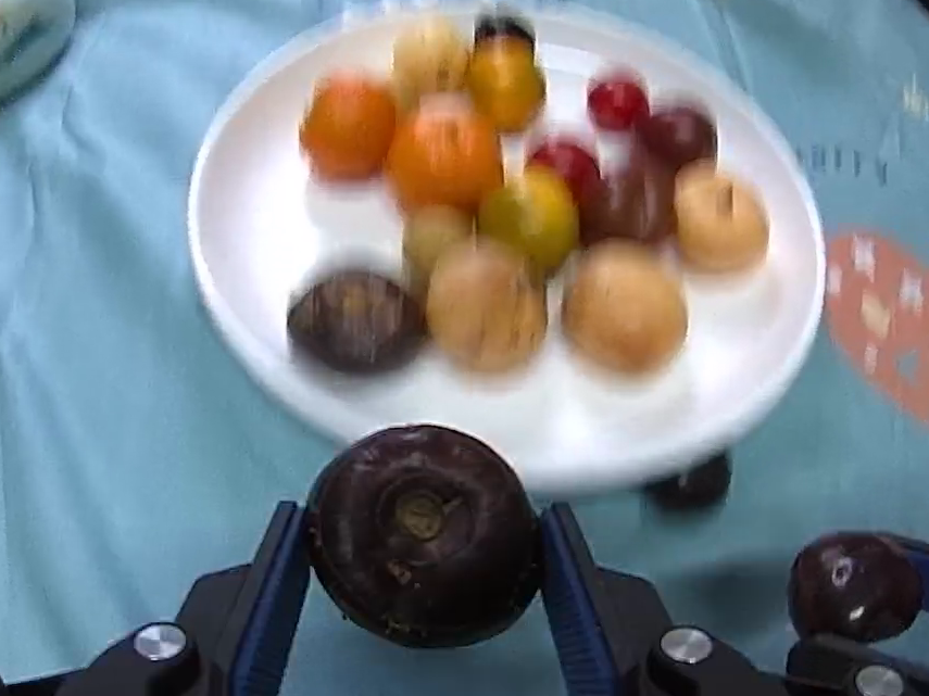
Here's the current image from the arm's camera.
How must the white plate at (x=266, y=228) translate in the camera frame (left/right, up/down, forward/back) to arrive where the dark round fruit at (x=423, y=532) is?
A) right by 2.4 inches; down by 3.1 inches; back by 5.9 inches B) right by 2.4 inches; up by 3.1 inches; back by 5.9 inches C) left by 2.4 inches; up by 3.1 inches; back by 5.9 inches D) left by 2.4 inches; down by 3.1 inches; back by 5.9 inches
A)
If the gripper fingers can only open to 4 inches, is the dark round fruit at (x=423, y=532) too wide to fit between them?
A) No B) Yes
A)
